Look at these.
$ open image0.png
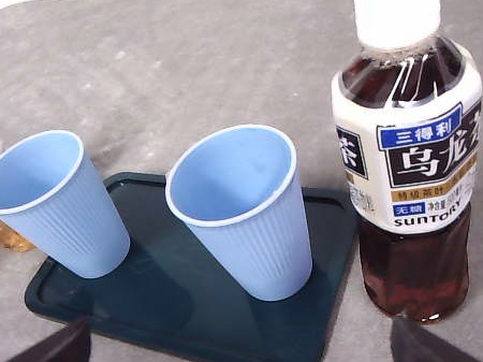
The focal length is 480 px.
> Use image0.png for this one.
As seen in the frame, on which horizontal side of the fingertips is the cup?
left
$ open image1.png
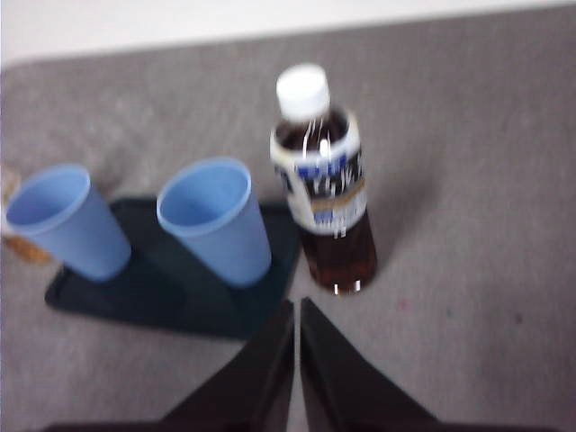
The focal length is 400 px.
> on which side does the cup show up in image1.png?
left
